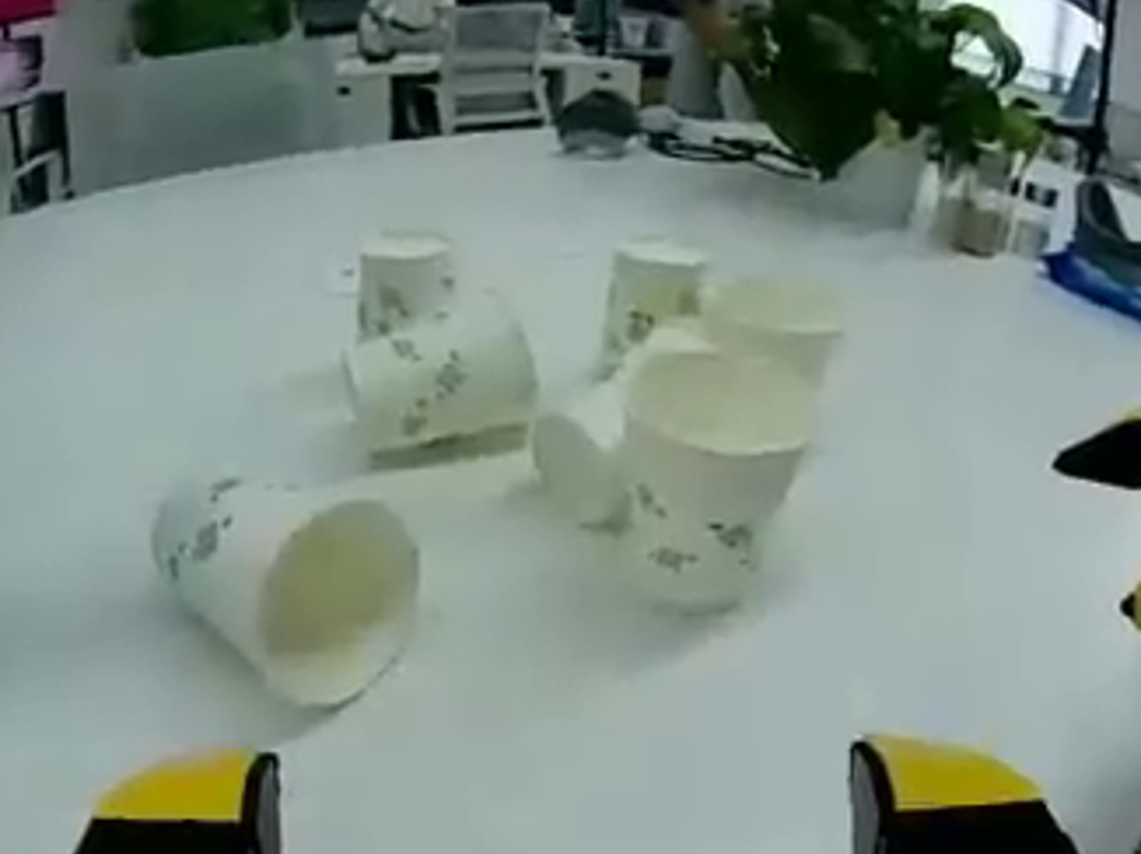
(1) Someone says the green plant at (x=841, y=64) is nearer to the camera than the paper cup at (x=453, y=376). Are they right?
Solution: no
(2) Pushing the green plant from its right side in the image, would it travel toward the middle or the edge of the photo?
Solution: the middle
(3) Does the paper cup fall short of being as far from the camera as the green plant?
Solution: yes
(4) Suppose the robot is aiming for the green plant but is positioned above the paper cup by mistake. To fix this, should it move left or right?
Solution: right
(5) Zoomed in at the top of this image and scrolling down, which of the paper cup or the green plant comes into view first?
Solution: the green plant
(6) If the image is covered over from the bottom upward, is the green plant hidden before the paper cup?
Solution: no
